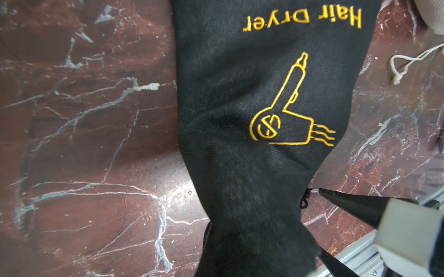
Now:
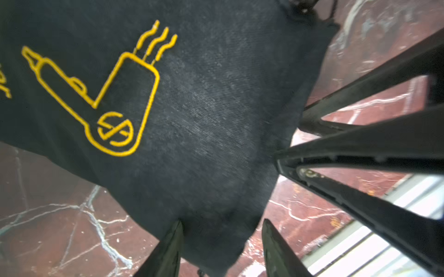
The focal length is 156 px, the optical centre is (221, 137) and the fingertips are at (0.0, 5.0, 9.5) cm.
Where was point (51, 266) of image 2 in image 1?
[83, 253]
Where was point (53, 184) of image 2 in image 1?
[148, 168]
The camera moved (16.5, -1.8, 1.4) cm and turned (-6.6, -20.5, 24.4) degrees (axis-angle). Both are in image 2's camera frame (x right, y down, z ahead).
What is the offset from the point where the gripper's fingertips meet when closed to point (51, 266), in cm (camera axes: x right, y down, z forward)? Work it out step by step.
In image 1: (83, 253)
Lens distortion: small
With the camera's turn undone = (83, 253) rotated by (6.6, 20.5, -24.4) degrees = (206, 238)
Shift in x = 206 - 51 = 155 px
Pixels from centre = 206 - 221 = -15 px
Depth = (focal length * move right - pixels from centre * move ahead) / shift = (156 * 16.5 - (-15) * 1.4) / 155 = (2574 - (-21)) / 155 = 2595 / 155 = 16.7 cm
Right of the camera: about -18.4 cm
Down from the camera: about 13.0 cm
Offset = (right, down, depth) - fingertips = (-18.4, 13.0, 16.7) - (0.0, 5.0, 9.5) = (-18.4, 8.0, 7.2) cm
Between the fingers? no
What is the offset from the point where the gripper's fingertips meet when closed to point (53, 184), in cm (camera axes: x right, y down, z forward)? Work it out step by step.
In image 1: (148, 168)
Lens distortion: small
With the camera's turn undone = (148, 168) rotated by (6.6, 20.5, -24.4) degrees = (221, 162)
Shift in x = 221 - 53 = 168 px
Pixels from centre = 221 - 221 = 0 px
Depth = (focal length * move right - pixels from centre * move ahead) / shift = (156 * 16.5 - 0 * 1.4) / 168 = (2574 - 0) / 168 = 2574 / 168 = 15.3 cm
Right of the camera: about -16.6 cm
Down from the camera: about 4.3 cm
Offset = (right, down, depth) - fingertips = (-16.6, 4.3, 15.3) - (0.0, 5.0, 9.5) = (-16.6, -0.7, 5.8) cm
Between the fingers? no
